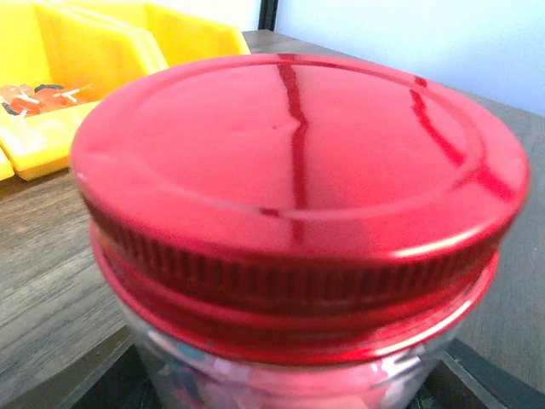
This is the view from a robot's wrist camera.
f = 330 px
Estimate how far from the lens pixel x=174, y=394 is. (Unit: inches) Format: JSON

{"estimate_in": 2.4}

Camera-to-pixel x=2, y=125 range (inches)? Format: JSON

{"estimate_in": 7.3}

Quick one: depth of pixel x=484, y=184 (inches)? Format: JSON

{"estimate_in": 1.9}

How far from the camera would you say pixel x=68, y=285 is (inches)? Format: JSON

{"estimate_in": 5.9}

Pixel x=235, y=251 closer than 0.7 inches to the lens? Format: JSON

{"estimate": false}

